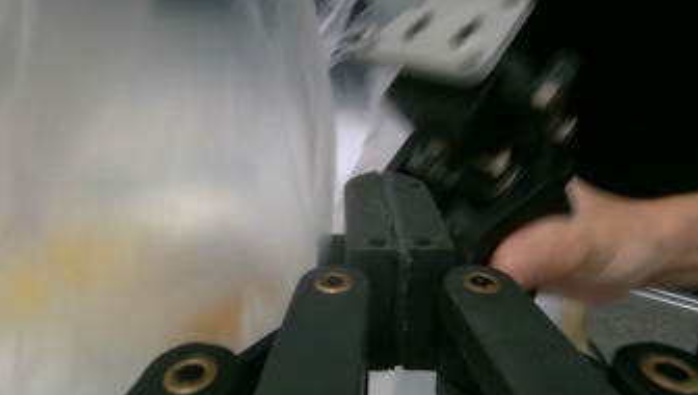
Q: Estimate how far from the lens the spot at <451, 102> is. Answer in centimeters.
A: 16.4 centimeters.
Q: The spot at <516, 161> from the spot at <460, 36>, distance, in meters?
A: 0.050 meters.
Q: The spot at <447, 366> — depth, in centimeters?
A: 7.5 centimeters.
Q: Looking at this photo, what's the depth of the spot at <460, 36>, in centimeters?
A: 15.9 centimeters.
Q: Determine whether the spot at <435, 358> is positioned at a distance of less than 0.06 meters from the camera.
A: No.
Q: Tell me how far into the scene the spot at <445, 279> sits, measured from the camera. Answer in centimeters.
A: 7.4 centimeters.
